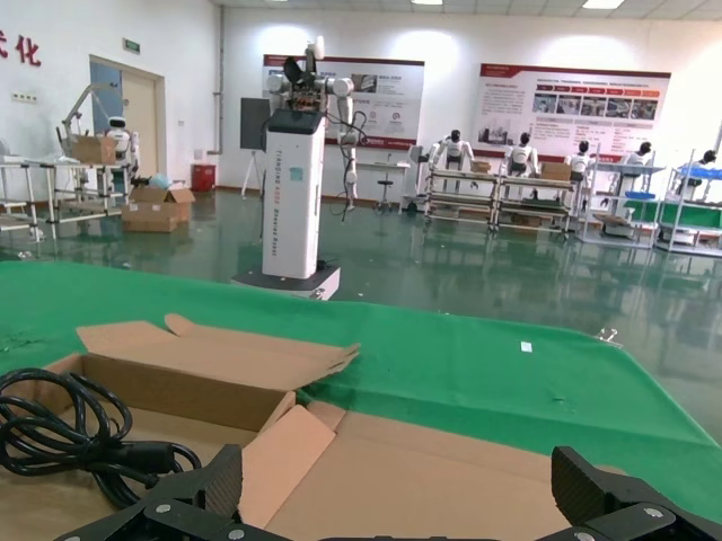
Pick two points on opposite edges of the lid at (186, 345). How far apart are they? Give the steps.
True span ≈ 33.2 cm
Edge pixels: (79, 328), (339, 371)
Span in pixels = √((339 − 79)² + (371 − 328)²) = 264 px
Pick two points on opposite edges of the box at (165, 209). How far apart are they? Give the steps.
True span ≈ 73.0 cm
Edge pixels: (122, 209), (190, 209)
Span in pixels = 190 − 122 = 68 px
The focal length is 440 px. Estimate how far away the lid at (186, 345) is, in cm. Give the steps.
Distance = focal length × true span / span in pixels = 440 × 33.2 / 264 = 55.3 cm
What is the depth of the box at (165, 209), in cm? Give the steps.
Distance = focal length × true span / span in pixels = 440 × 73.0 / 68 = 472.4 cm
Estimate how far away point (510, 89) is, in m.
6.20
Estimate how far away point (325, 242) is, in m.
4.75
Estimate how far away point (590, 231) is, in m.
5.89
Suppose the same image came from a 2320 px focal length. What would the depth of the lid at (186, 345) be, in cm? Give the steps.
Distance = focal length × true span / span in pixels = 2320 × 33.2 / 264 = 291.8 cm
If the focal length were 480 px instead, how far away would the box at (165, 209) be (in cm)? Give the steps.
Distance = focal length × true span / span in pixels = 480 × 73.0 / 68 = 515.3 cm
